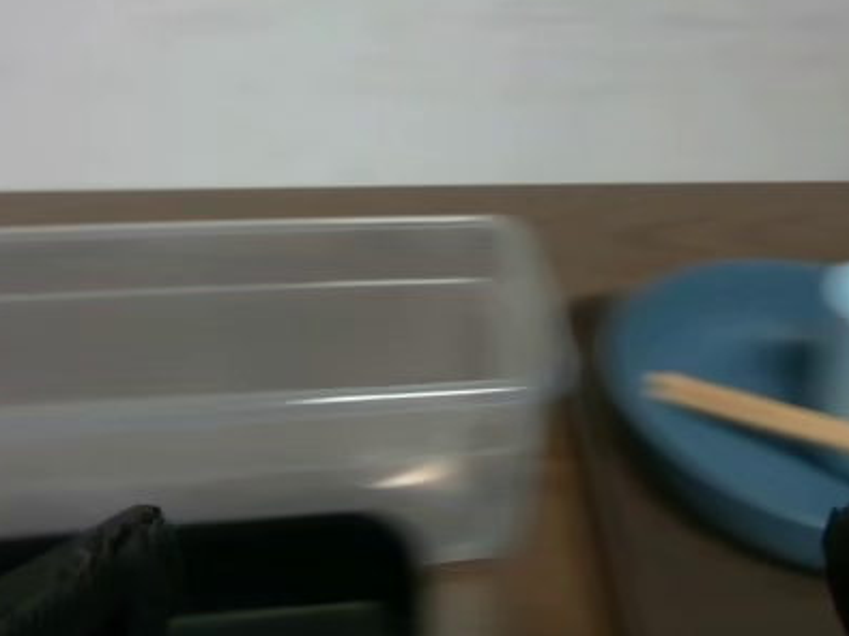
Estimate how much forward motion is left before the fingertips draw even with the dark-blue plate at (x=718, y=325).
28.3 cm.
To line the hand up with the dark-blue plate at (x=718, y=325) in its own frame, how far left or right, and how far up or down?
12.8 cm right, 12.1 cm down.
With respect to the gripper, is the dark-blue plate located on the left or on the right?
Right.
